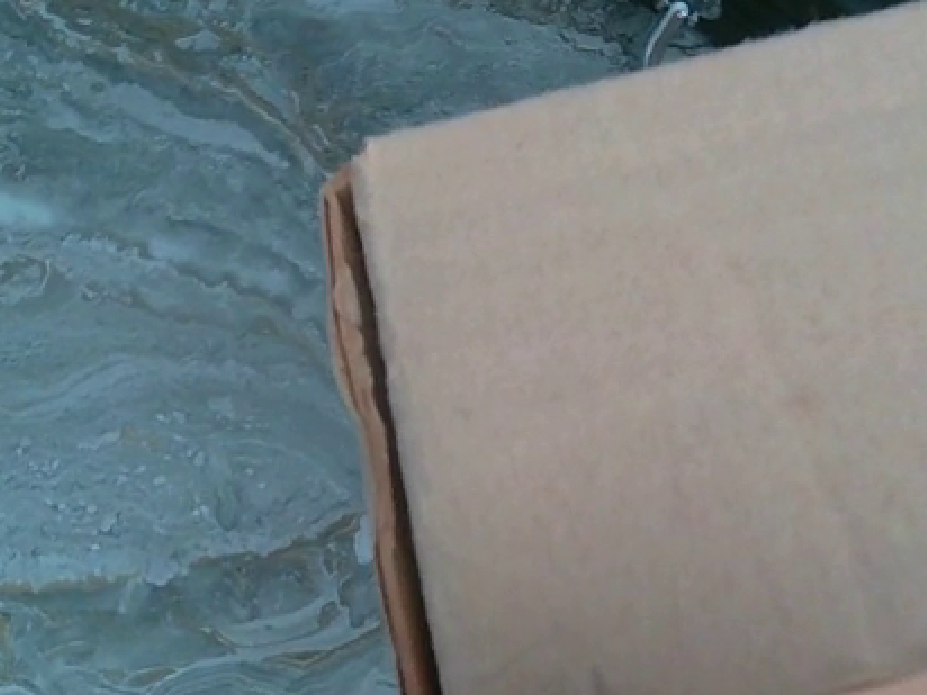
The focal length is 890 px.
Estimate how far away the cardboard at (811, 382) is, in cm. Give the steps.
Actual size ≈ 3.9 cm
Endpoints: (727, 52), (887, 682)
Size in the image = √((887 − 727)² + (682 − 52)²) = 650 px
Depth = focal length × actual size / size in the image = 890 × 3.9 / 650 = 5.3 cm
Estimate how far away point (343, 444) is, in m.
0.338
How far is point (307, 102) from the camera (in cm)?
34.9
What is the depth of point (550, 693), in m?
0.047
